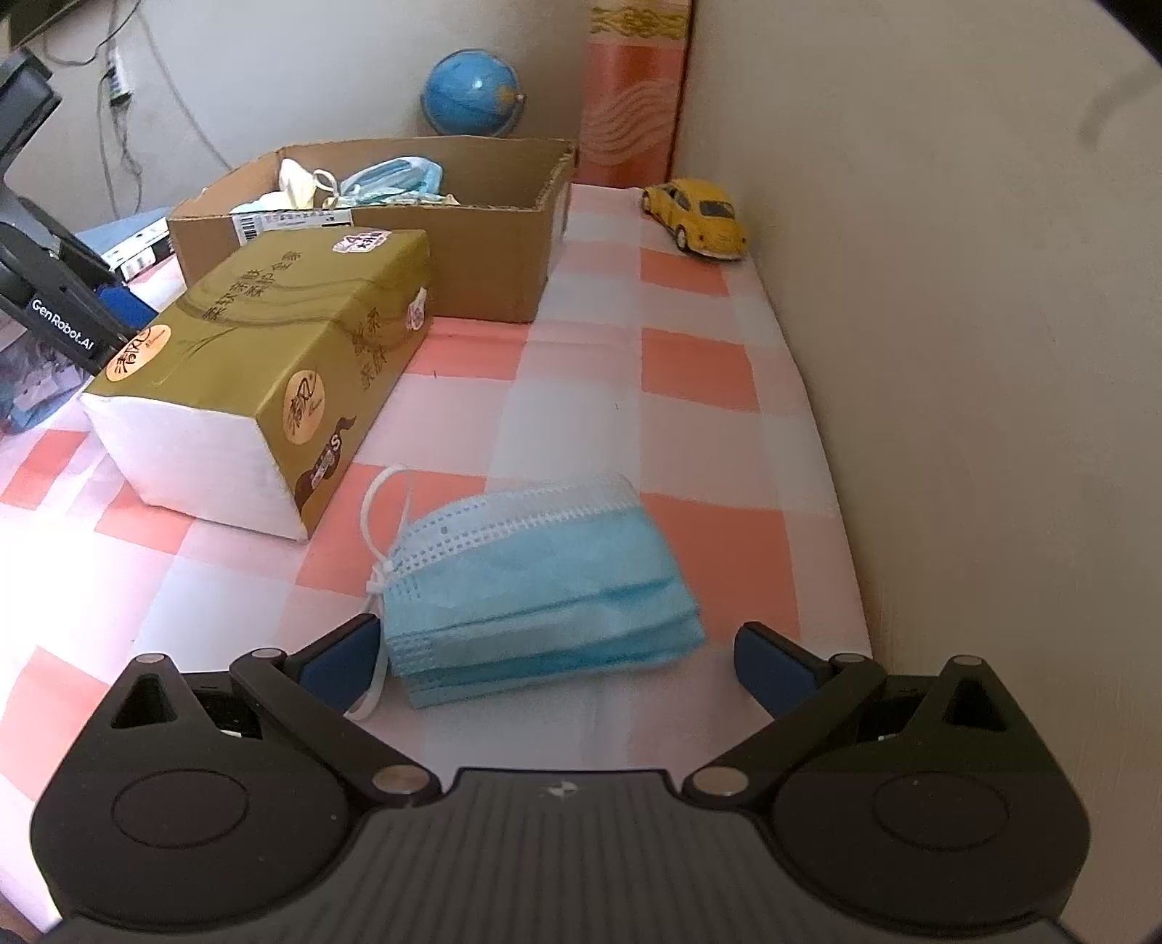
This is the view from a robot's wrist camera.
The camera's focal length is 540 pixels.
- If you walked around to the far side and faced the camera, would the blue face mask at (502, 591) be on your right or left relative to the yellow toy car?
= right
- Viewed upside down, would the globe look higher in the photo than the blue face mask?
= no
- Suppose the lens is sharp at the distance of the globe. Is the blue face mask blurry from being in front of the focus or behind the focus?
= in front of the focus
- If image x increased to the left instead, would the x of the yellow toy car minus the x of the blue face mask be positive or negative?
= negative
